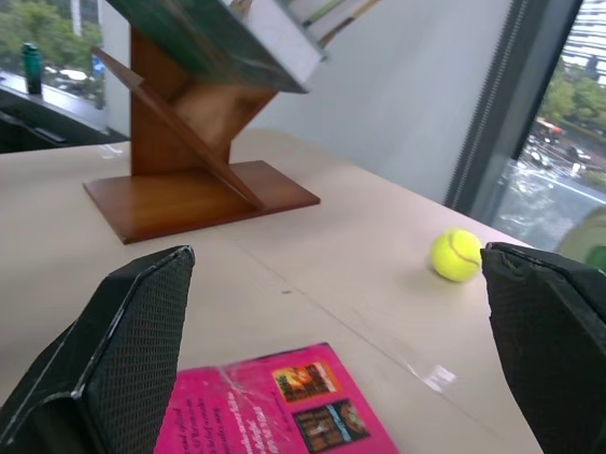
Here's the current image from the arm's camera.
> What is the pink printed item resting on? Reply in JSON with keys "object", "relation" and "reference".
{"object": "pink printed item", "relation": "on", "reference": "table"}
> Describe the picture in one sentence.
A gripper's two dark jaws reach over a pale table holding a pink book or booklet, a yellow tennis ball and a brown wooden stand, with windows behind.
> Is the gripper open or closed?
Open
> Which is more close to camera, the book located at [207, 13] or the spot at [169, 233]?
The book located at [207, 13].
